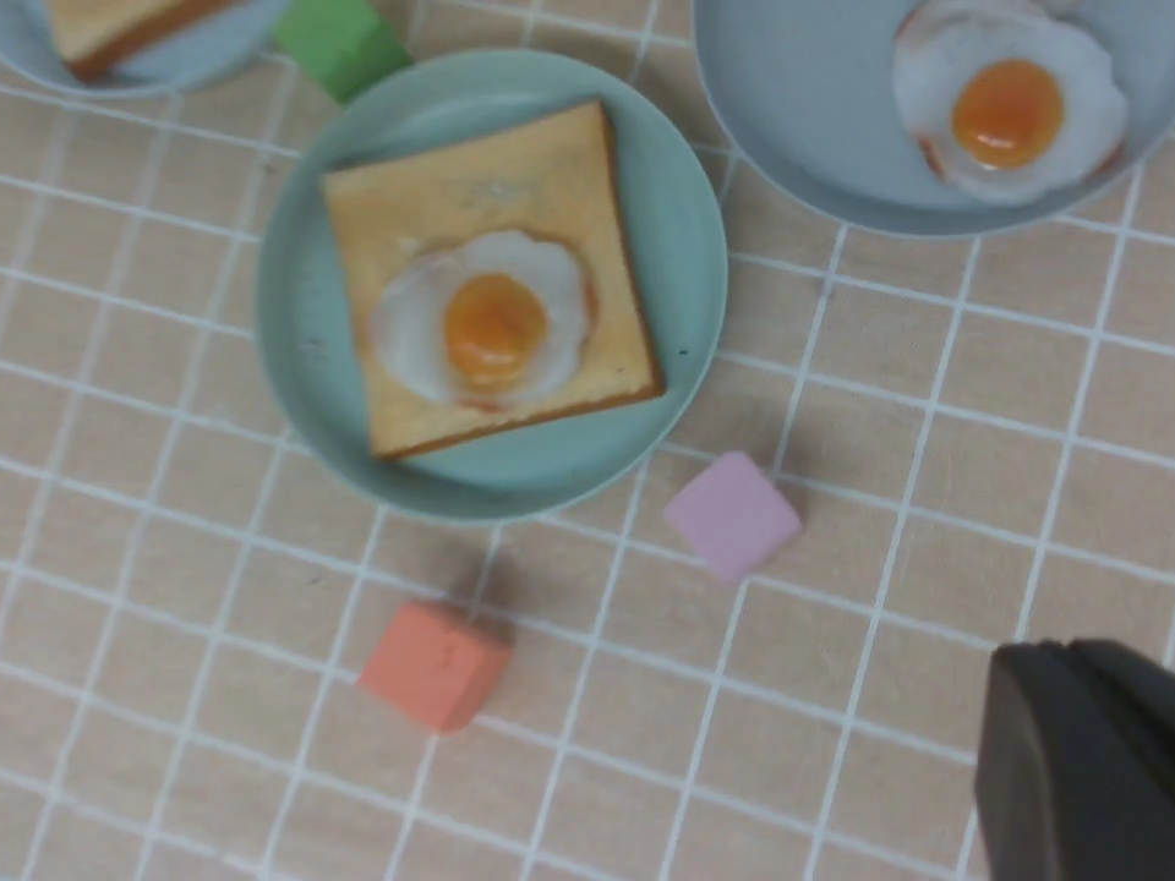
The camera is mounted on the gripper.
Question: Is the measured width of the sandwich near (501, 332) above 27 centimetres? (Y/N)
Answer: N.

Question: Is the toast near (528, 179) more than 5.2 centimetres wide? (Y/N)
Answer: Y.

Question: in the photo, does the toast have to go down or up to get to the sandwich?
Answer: Down.

